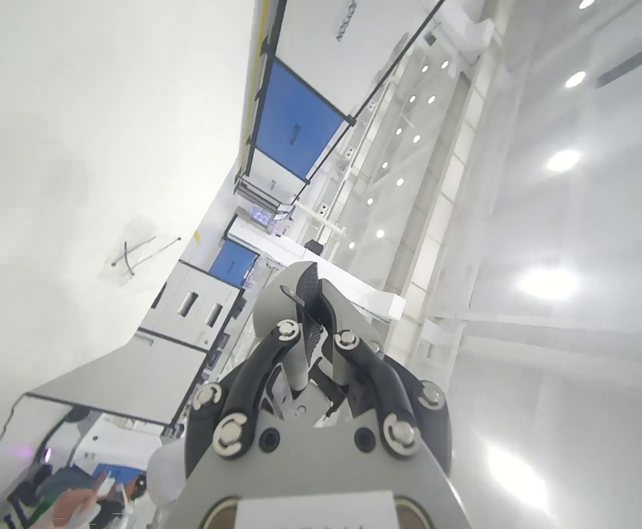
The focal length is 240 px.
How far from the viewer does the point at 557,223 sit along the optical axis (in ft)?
9.597

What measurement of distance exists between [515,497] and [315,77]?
4992 millimetres

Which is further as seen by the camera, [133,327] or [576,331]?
[576,331]

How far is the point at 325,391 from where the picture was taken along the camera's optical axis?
196mm

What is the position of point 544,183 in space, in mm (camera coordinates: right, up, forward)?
(3256, 1393, 3184)

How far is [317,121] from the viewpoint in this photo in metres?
2.442

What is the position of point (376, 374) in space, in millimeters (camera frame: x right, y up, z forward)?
(20, -32, 76)

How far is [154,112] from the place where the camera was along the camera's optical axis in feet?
0.789

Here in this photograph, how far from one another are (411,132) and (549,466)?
6.156 m

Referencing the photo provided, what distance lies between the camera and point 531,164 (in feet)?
11.214

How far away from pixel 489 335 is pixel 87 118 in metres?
4.222

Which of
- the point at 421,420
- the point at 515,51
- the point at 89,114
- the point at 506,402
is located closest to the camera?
the point at 421,420

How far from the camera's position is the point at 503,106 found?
416.3 centimetres

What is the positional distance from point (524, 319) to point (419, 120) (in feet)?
15.693

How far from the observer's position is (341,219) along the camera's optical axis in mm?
5404

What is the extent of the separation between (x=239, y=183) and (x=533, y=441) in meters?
5.213

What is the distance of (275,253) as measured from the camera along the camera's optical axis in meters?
4.182

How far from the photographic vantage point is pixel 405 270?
4498 millimetres

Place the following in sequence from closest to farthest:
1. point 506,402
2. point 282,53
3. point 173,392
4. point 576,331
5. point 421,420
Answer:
point 421,420 → point 173,392 → point 282,53 → point 576,331 → point 506,402

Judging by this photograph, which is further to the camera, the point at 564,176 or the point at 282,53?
the point at 564,176

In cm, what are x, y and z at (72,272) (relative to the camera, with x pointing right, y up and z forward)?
(-26.9, 0.8, 24.2)

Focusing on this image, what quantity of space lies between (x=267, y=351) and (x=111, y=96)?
0.253m

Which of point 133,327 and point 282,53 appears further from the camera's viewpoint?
point 282,53
